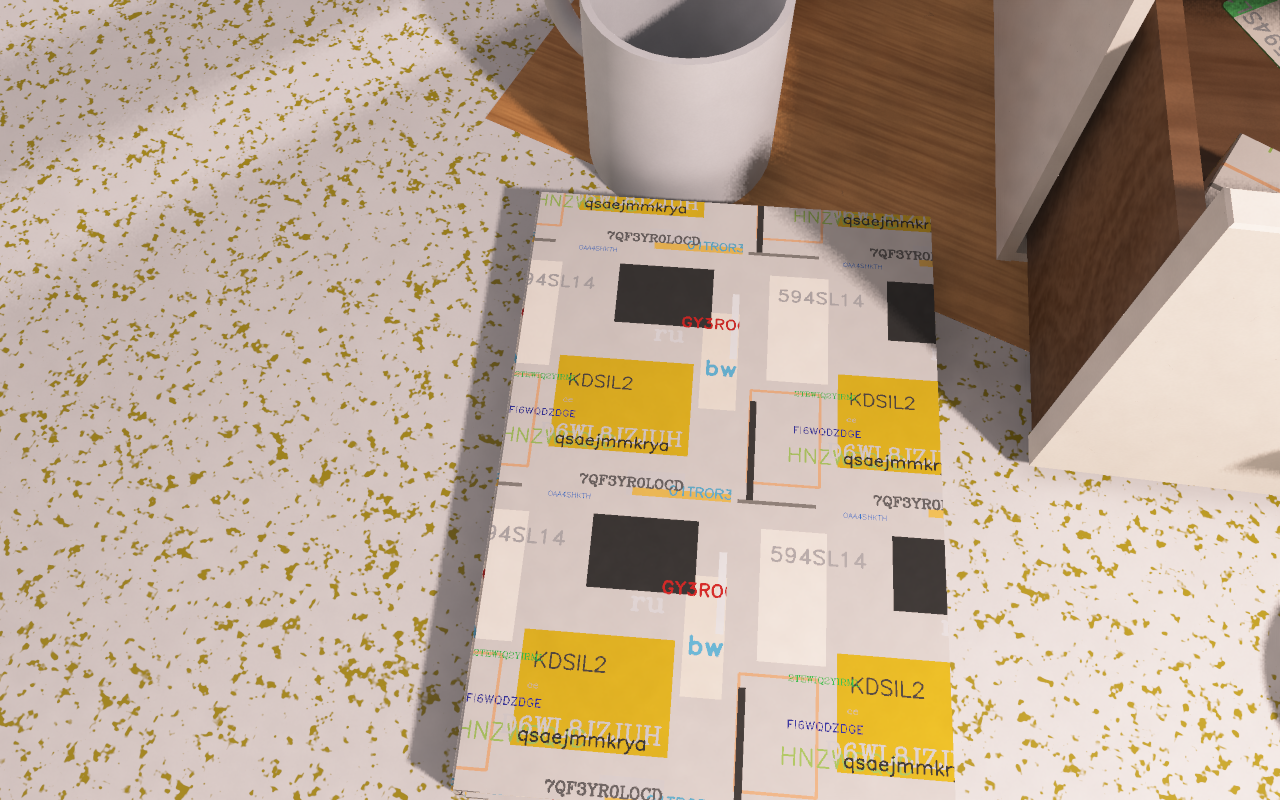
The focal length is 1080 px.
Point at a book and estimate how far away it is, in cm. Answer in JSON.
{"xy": [716, 514], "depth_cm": 36.9}
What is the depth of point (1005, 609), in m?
0.38
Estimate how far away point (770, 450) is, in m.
0.38
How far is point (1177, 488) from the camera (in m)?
0.40
